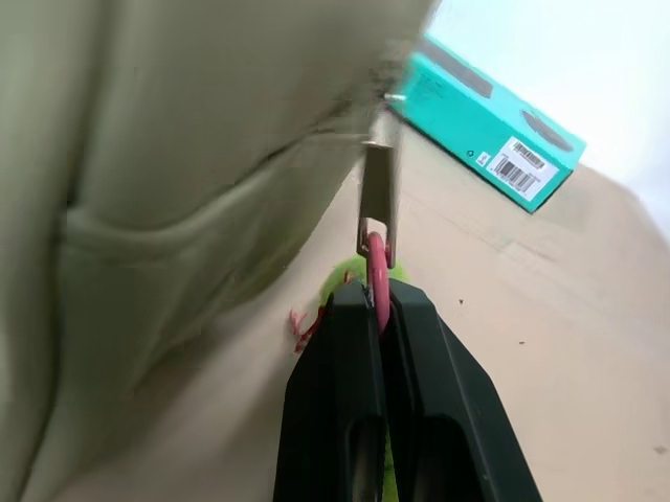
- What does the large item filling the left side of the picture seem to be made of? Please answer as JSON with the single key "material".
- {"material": "fabric"}
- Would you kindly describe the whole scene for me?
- Black gripper jaws reach up from the bottom of the picture towards a pink loop joined to a pale, narrow piece, with something lime green and some red strands behind them. A large, pale greenish-beige item with folds and seams fills the left side. A teal box with a barcode label sits on a light beige surface at the upper right.
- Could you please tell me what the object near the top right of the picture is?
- It is a teal box with a white barcode label on one end.
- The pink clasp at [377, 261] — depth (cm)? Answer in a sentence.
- In this image, the depth of the pink clasp at [377, 261] is roughly 8.2 centimetres.
